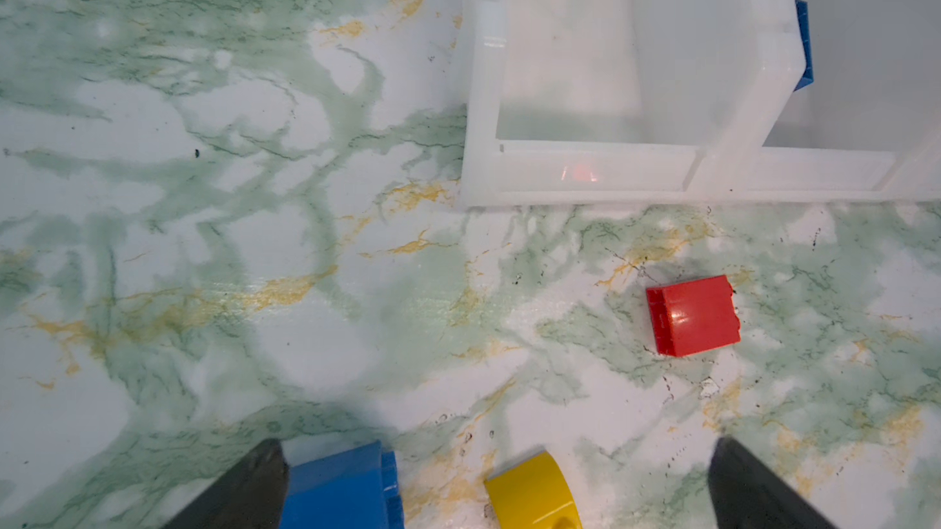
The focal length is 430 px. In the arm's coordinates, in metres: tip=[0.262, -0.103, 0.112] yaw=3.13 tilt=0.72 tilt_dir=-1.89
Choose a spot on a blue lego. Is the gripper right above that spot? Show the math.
Blue lego: at (341, 523)
Going straight down, the gripper lands at: (429, 386)
Error right in the picture ~ -0.034 m
Error up in the picture ~ -0.036 m
Picture right, in the arm's axes = (cos(yaw), sin(yaw)) = (cos(3.13), sin(3.13)) = (-1.000, 0.012)
Picture up, in the arm's axes = (-sin(yaw), cos(yaw)) = (-0.012, -1.000)
Move = error right * picture right + error up * picture up = -0.034 * (-1.000, 0.012) + (-0.036) * (-0.012, -1.000) = (0.034, 0.036) m
Goal = tip + move = (0.262, -0.103) + (0.034, 0.036) = (0.296, -0.067) m
Distance to move = sqrt(0.034**2 + 0.036**2) = 0.050 m
Lined up (within 0.02 m)? 0.050 >= 0.02, so no
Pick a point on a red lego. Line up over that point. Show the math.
Red lego: at (694, 316)
Going straight down, the gripper lands at: (429, 386)
Error right in the picture ~ 0.127 m
Error up in the picture ~ 0.027 m
Picture right, in the arm's axes = (cos(yaw), sin(yaw)) = (cos(3.13), sin(3.13)) = (-1.000, 0.012)
Picture up, in the arm's axes = (-sin(yaw), cos(yaw)) = (-0.012, -1.000)
Move = error right * picture right + error up * picture up = 0.127 * (-1.000, 0.012) + 0.027 * (-0.012, -1.000) = (-0.127, -0.025) m
Goal = tip + move = (0.262, -0.103) + (-0.127, -0.025) = (0.135, -0.128) m
Distance to move = sqrt((-0.127)**2 + (-0.025)**2) = 0.129 m
Lined up to begin with (within 0.02 m)? 0.129 >= 0.02, so no
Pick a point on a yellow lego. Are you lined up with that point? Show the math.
Yellow lego: at (530, 496)
Going straight down, the gripper lands at: (429, 386)
Error right in the picture ~ 0.041 m
Error up in the picture ~ -0.042 m
Picture right, in the arm's axes = (cos(yaw), sin(yaw)) = (cos(3.13), sin(3.13)) = (-1.000, 0.012)
Picture up, in the arm's axes = (-sin(yaw), cos(yaw)) = (-0.012, -1.000)
Move = error right * picture right + error up * picture up = 0.041 * (-1.000, 0.012) + (-0.042) * (-0.012, -1.000) = (-0.040, 0.042) m
Goal = tip + move = (0.262, -0.103) + (-0.040, 0.042) = (0.222, -0.061) m
Distance to move = sqrt((-0.040)**2 + 0.042**2) = 0.058 m
Lined up (within 0.02 m)? 0.058 >= 0.02, so no
